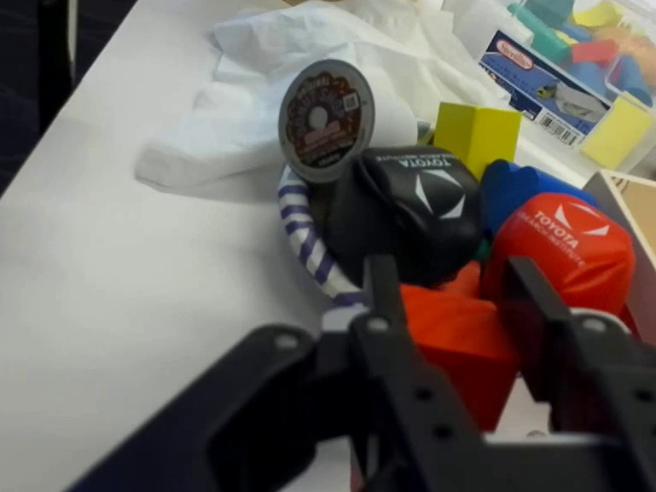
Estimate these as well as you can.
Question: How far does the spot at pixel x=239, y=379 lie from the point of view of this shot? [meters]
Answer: 0.109 m

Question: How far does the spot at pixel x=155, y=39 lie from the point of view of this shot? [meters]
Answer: 0.364 m

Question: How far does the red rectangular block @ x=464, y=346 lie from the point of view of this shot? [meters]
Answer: 0.146 m

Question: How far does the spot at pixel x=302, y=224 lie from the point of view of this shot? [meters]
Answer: 0.248 m

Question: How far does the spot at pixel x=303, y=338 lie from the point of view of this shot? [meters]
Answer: 0.122 m

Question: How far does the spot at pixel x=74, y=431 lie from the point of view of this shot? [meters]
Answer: 0.205 m

